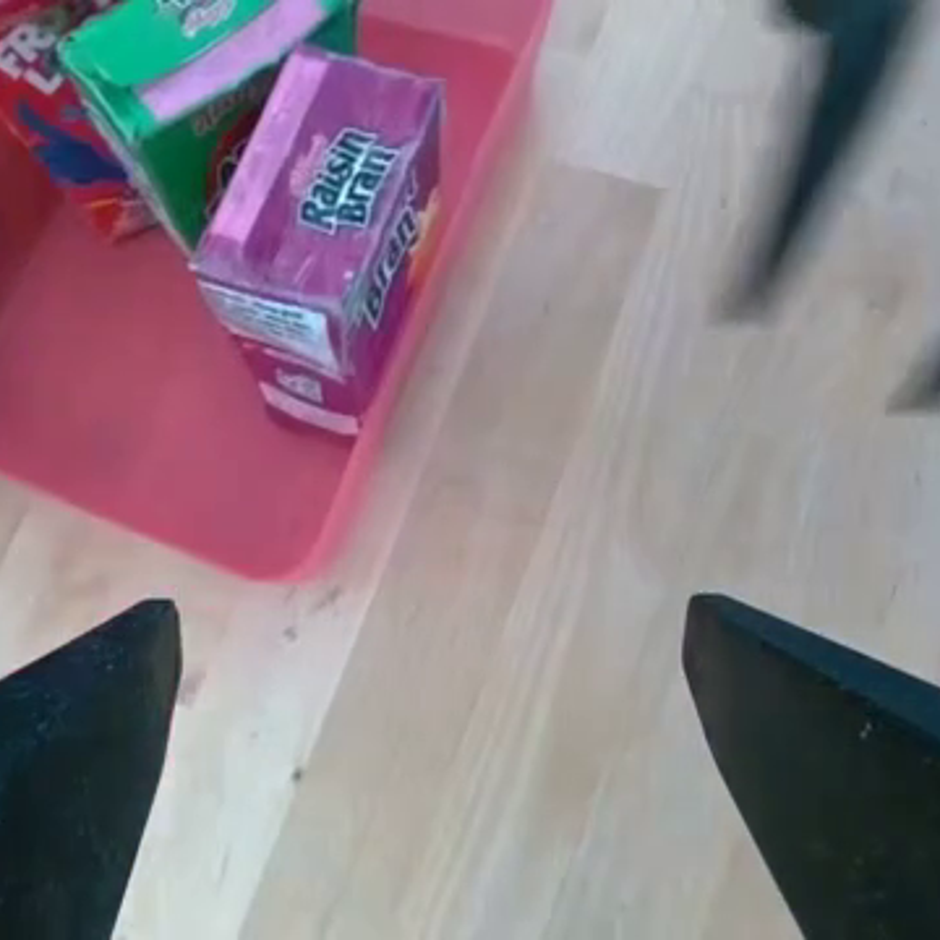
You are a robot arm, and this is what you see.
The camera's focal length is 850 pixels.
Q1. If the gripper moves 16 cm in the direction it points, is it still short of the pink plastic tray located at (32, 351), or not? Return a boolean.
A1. True

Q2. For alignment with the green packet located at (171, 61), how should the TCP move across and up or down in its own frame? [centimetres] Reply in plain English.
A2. The in-plane displacement from the gripper axis to the green packet located at (171, 61) amounts to 5.8 cm to the left and 8.3 cm up.

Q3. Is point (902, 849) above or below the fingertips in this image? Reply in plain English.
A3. In the image, point (902, 849) is below the fingertips.

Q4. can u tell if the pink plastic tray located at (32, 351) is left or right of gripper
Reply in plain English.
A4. The lateral correction needed for the pink plastic tray located at (32, 351) is to the left.

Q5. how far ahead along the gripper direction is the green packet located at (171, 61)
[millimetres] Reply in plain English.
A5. Along the tool axis, the green packet located at (171, 61) sits beyond the tool tip by 149 mm.

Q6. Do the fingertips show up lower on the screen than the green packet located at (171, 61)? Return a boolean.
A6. True.

